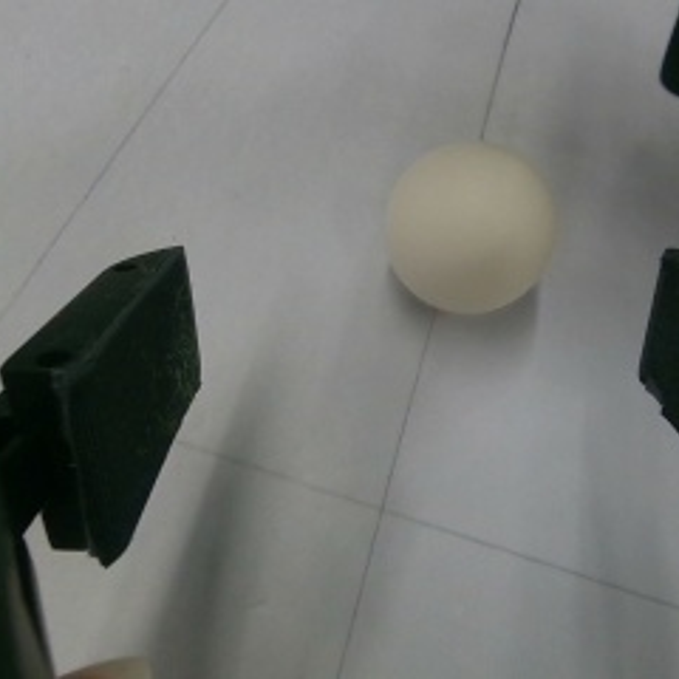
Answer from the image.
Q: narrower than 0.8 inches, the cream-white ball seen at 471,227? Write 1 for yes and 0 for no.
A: 0
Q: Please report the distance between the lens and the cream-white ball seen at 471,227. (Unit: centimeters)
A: approx. 13.0 centimeters
